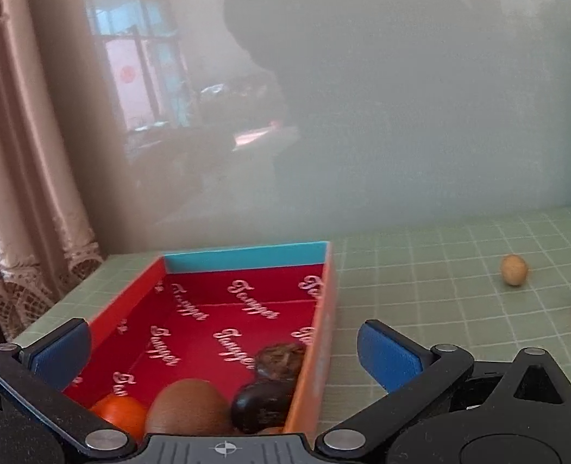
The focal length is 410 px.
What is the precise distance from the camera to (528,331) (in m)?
0.26

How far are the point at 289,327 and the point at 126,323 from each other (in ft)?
0.45

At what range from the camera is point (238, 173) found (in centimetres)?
54.9

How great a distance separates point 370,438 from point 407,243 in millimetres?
396

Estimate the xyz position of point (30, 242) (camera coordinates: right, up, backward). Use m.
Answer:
(-0.385, -0.018, -0.530)

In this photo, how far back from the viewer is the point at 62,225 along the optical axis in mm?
555

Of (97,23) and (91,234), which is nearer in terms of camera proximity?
(97,23)

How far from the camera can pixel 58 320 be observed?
39.7cm

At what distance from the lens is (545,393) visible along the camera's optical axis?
7.7 cm

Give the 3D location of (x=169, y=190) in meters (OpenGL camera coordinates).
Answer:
(-0.171, 0.062, -0.583)

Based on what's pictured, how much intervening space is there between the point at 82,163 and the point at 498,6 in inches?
25.84

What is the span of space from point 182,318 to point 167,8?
1.349 feet

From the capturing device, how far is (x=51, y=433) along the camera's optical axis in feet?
0.18

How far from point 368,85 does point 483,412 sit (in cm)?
45.9

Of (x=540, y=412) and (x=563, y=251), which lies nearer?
(x=540, y=412)

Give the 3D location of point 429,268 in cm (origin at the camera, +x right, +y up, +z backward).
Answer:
(14.3, -3.6, -38.2)

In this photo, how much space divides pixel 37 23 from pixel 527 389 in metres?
0.75

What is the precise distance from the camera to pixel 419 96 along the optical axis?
1.508 ft

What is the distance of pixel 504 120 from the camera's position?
1.450ft

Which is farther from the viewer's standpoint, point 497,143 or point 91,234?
point 91,234

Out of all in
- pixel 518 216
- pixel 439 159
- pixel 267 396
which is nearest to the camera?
pixel 267 396

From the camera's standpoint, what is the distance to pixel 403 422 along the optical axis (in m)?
0.07

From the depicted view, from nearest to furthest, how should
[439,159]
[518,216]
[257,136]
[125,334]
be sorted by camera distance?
[125,334], [518,216], [439,159], [257,136]
